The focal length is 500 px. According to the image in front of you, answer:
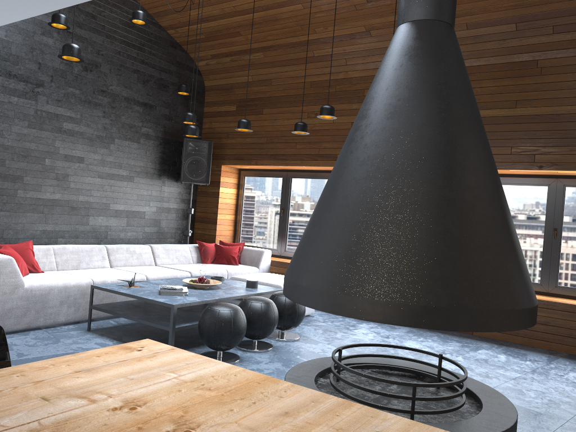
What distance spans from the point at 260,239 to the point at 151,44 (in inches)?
136

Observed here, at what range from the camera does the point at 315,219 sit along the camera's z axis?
7.71 feet

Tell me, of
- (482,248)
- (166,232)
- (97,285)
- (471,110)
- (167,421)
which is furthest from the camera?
(166,232)

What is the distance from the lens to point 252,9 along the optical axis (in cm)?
666

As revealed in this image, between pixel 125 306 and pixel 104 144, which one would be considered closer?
pixel 125 306

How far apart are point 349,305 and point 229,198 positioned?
656 centimetres

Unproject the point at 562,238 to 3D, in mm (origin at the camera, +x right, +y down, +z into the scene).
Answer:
(3198, 278, 5818)

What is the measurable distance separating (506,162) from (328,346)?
299 centimetres

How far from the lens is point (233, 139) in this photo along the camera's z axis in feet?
26.5

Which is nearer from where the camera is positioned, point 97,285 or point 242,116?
point 97,285

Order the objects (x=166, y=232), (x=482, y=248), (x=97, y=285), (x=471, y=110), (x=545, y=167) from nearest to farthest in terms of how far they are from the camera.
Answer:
(x=482, y=248)
(x=471, y=110)
(x=97, y=285)
(x=545, y=167)
(x=166, y=232)

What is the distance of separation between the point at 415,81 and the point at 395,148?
1.13 ft

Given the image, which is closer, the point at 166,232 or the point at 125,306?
the point at 125,306

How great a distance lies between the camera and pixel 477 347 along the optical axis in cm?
527

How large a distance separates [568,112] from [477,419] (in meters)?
4.43

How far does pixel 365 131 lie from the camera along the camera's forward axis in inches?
90.1

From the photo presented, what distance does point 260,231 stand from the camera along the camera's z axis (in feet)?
27.1

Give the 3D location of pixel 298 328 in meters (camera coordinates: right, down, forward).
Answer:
(0.11, 1.25, 5.46)

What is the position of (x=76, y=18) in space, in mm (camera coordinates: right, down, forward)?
(-2727, -2540, 6441)

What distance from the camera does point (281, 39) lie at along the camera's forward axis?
7.07m

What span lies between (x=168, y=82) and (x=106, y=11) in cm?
136

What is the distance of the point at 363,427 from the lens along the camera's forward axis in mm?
1252

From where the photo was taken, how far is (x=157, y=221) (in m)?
7.78
